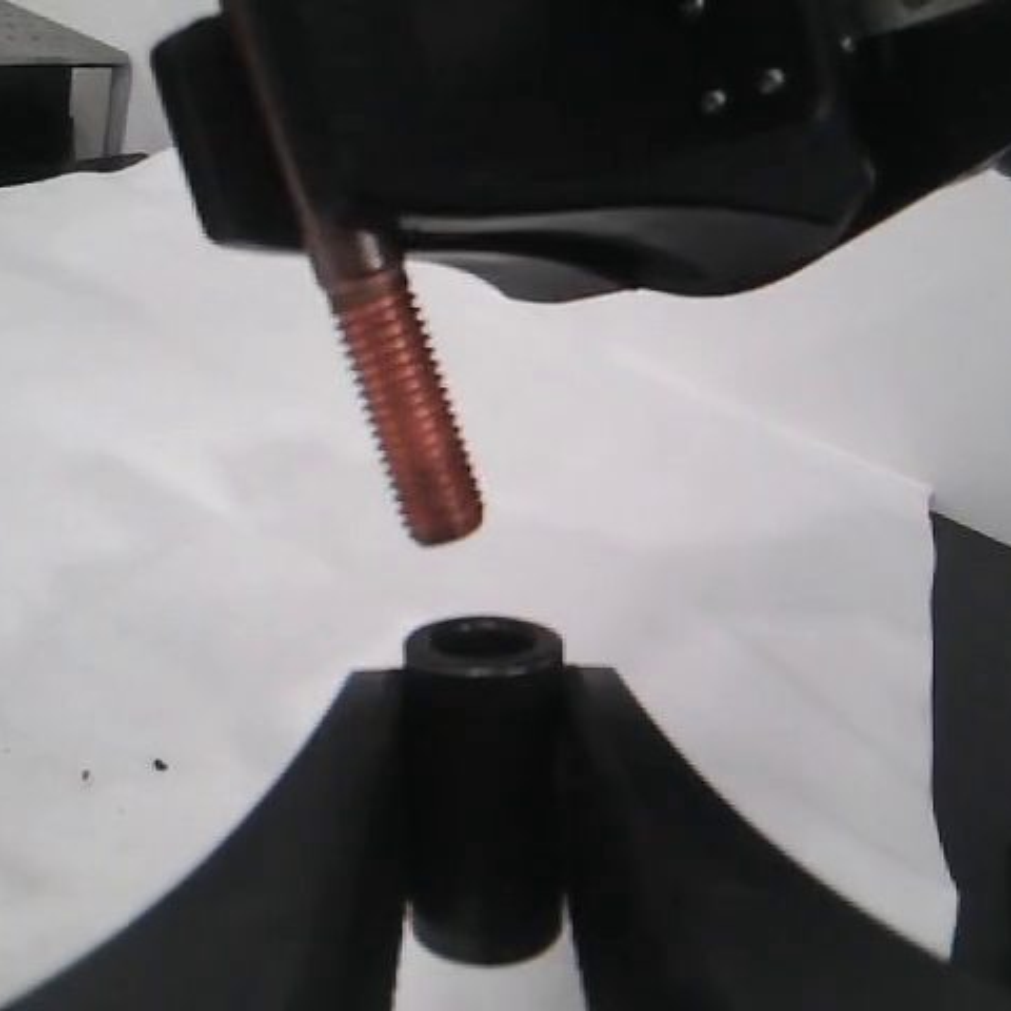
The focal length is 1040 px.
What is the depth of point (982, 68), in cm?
12.6
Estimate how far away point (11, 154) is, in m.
0.740
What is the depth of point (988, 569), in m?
0.610
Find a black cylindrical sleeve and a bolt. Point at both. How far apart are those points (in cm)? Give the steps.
Black cylindrical sleeve: pixel (483, 811), depth ≈ 10.7 cm
Bolt: pixel (407, 413), depth ≈ 10.1 cm
Offset across the image ≈ 4.1 cm
Depth offset = 10.7 − 10.1 = 0.6 cm
Distance = √(offset across the image² + depth offset²) = √(4.1² + 0.6²) = 4.1 cm
